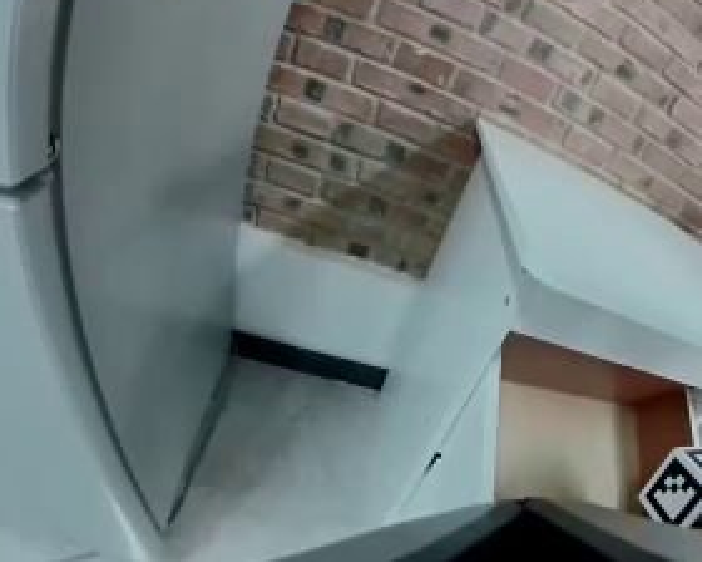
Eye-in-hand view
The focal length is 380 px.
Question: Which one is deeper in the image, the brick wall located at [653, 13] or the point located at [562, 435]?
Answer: The brick wall

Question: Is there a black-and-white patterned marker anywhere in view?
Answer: Yes, at the right edge.

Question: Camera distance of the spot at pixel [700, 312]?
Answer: 25.8 cm

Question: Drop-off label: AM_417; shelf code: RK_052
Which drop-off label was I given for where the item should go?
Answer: AM_417

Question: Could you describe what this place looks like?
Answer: It's an indoor corner seen at a tilt, with a large pale appliance that looks like a fridge on the left and a white cabinet on the right. Between them is a gap with a grey floor, a white lower wall and a dark strip along the bottom. Reddish-brown brick-patterned wall fills the area above.

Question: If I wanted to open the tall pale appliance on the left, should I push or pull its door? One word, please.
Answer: Pull

